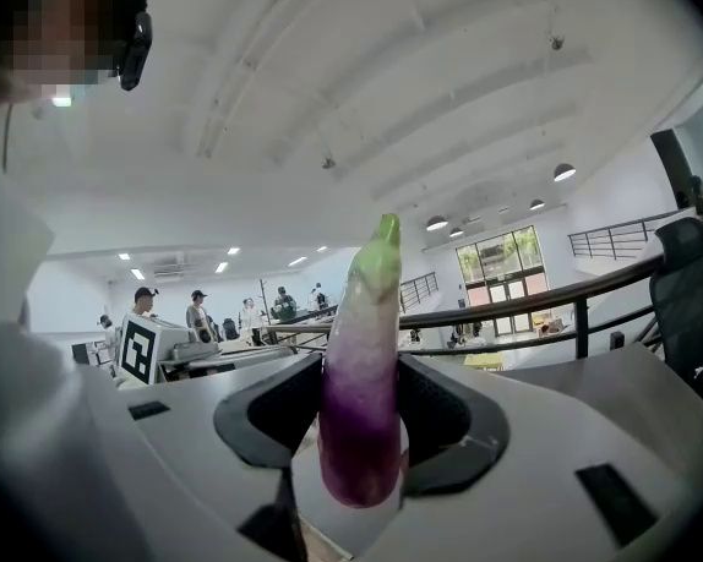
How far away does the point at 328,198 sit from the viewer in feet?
10.427

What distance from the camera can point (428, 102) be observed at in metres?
1.741

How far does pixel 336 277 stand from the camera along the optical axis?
18.214 feet

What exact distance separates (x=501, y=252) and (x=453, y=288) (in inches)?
85.30

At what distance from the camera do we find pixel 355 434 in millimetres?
92

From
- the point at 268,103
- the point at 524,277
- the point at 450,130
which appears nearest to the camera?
the point at 268,103

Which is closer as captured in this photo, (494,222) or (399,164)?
(399,164)

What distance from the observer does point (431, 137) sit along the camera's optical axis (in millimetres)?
2500

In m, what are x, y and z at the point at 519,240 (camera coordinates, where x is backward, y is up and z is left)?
(-4.733, 1.267, -5.745)

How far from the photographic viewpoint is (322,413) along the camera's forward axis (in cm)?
9.8

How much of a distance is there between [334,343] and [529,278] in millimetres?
7632

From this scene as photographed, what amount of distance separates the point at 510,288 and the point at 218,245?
26.002 feet

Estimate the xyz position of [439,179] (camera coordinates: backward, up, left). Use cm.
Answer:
(-380.1, 248.3, -214.9)

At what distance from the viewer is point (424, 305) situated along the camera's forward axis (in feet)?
17.831

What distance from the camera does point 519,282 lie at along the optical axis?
4.955 metres

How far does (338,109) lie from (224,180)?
1.667 metres

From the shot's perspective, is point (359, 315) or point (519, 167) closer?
point (359, 315)

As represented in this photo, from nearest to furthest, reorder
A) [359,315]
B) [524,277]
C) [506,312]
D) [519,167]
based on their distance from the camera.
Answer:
[359,315] → [506,312] → [519,167] → [524,277]

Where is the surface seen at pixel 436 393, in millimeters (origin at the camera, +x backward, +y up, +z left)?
(-67, -48, -35)

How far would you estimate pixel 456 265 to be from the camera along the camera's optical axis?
19.492 feet

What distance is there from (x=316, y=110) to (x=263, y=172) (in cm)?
111.5

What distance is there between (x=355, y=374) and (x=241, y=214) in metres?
2.539

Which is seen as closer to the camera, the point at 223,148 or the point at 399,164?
the point at 223,148
